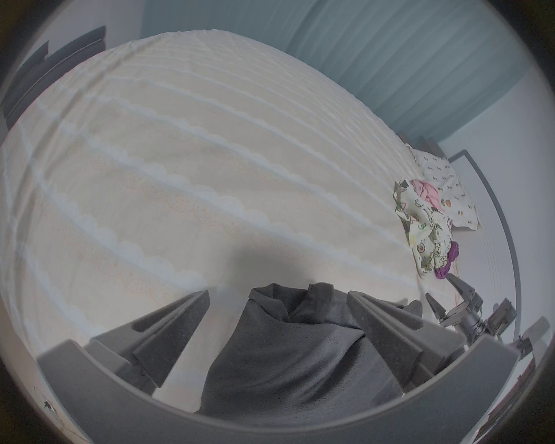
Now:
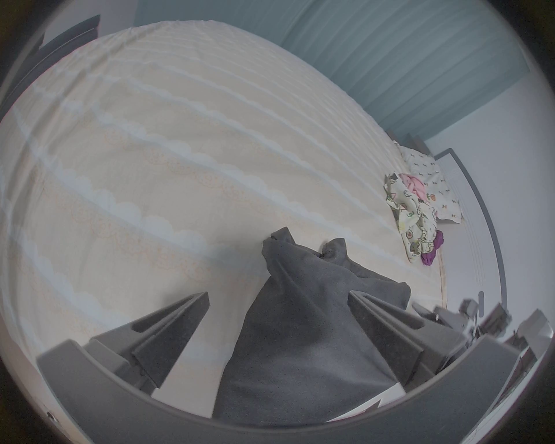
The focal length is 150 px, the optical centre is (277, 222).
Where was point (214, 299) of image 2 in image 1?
hidden
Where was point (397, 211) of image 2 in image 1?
[408, 222]
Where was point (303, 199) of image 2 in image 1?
[287, 219]
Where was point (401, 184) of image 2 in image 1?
[412, 193]
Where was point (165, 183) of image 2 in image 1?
[139, 208]
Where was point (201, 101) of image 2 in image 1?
[184, 117]
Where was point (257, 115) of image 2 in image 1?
[244, 127]
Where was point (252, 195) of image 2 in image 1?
[226, 218]
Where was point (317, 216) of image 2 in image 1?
[305, 237]
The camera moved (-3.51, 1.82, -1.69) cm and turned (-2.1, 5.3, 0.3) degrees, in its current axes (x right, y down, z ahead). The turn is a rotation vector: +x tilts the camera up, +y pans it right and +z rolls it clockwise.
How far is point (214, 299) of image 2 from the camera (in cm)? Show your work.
In image 1: hidden, so can't triangulate
Depth ~ 10.1 cm
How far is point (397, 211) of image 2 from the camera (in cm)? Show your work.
In image 1: (408, 222)
Lens distortion: too large to triangulate
Depth ~ 33.1 cm
